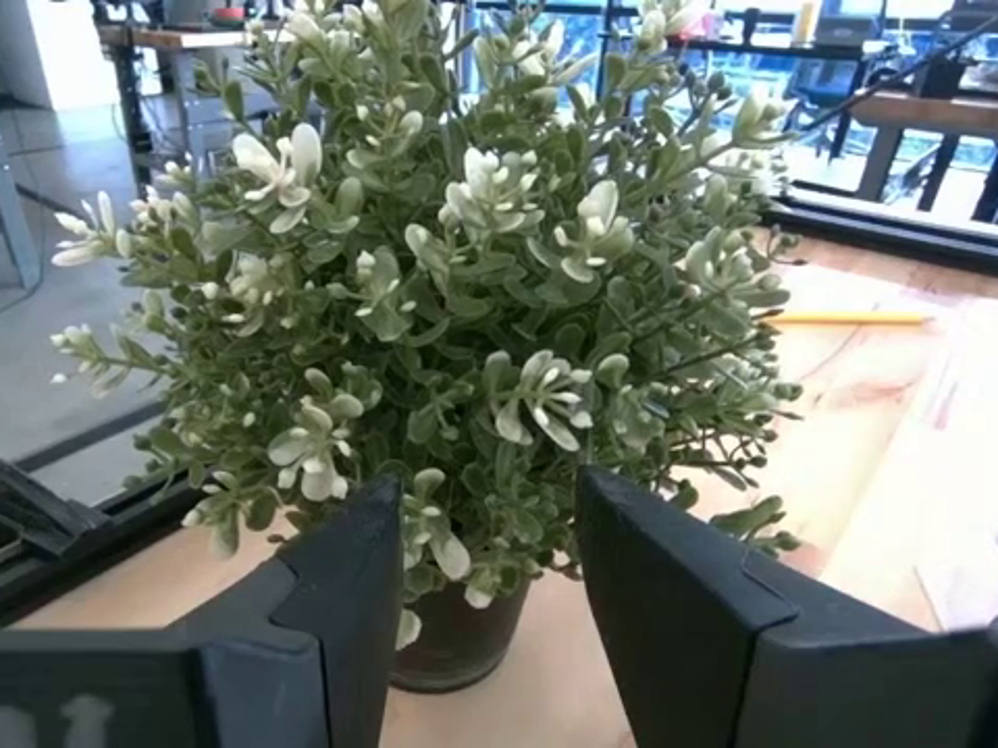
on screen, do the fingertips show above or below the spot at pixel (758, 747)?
In the photo, the fingertips are above the spot at pixel (758, 747).

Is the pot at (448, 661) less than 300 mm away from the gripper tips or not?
Yep.

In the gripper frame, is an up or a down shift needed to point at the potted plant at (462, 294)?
In the end effector's frame, pointing straight at the potted plant at (462, 294) requires the gripper to move up.

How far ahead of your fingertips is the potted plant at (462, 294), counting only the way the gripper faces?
Along the gripper's pointing direction, the potted plant at (462, 294) lies ahead of the fingertips by 41 mm.

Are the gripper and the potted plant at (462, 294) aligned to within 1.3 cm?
Nope.

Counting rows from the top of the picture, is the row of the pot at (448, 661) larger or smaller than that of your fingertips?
The row number is larger for the pot at (448, 661).

